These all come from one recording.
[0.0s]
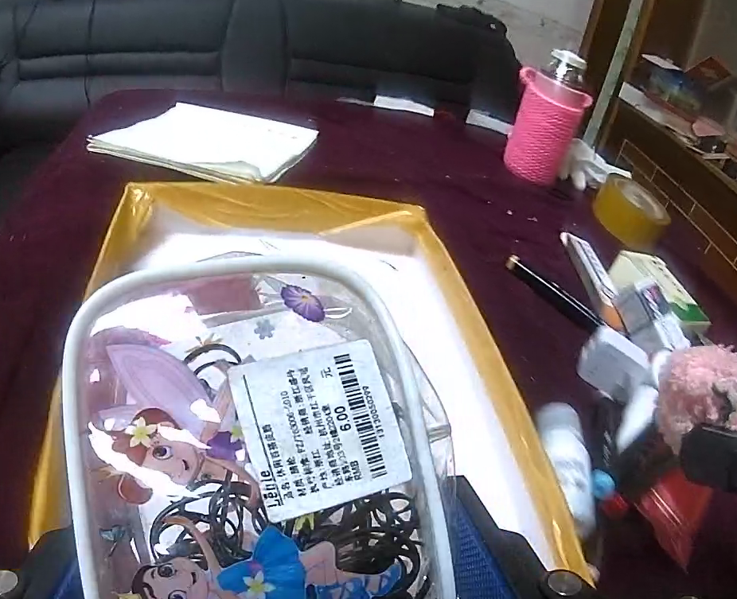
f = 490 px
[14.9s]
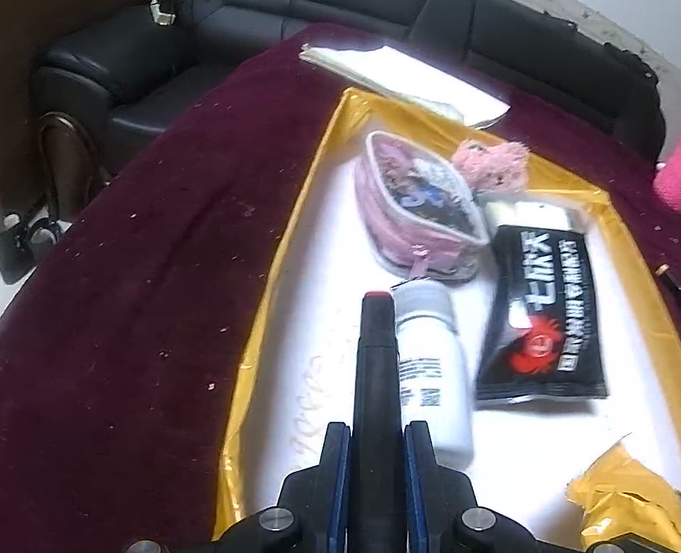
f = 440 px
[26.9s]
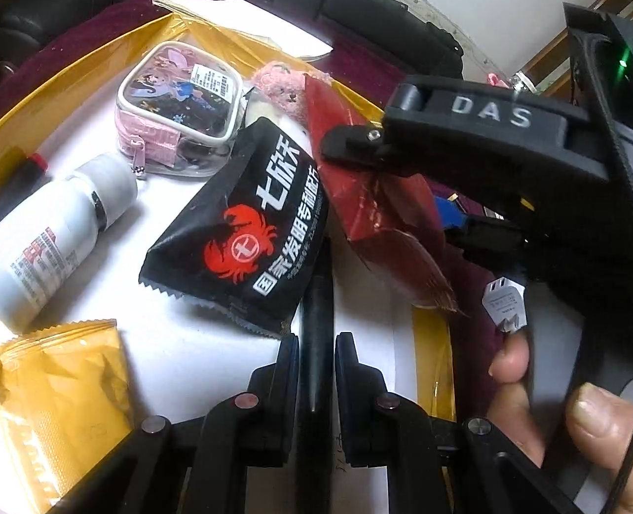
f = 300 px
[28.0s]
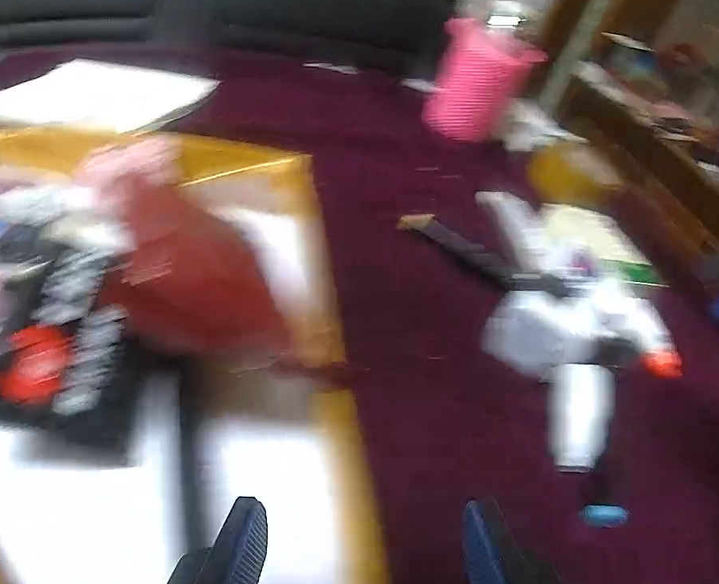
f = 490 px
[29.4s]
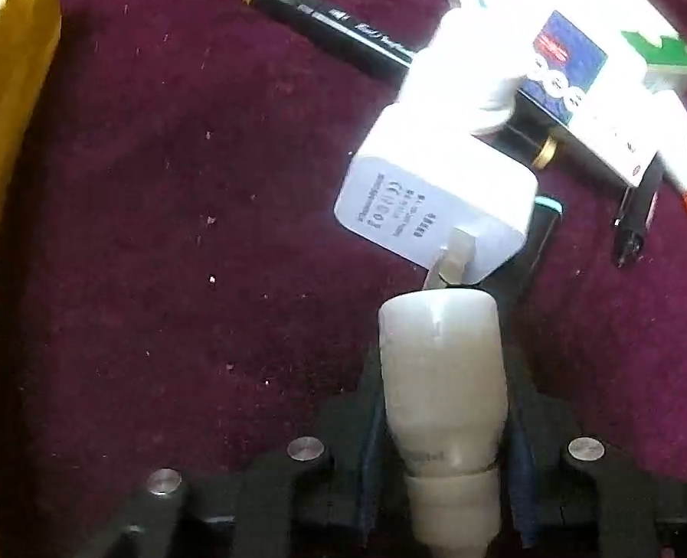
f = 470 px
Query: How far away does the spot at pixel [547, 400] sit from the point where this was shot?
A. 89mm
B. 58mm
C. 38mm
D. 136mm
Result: A.
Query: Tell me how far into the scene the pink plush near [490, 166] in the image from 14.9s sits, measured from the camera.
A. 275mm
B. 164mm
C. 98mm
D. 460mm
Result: A.
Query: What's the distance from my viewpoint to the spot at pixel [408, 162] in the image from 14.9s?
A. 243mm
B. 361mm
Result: A.
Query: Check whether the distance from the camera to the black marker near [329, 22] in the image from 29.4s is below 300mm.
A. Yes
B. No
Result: A.
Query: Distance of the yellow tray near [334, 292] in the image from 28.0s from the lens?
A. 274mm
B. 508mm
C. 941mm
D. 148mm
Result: A.
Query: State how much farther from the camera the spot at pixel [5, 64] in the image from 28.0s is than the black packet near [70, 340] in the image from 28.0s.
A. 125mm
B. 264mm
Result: B.
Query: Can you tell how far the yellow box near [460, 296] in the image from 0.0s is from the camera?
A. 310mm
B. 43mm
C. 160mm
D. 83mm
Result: A.
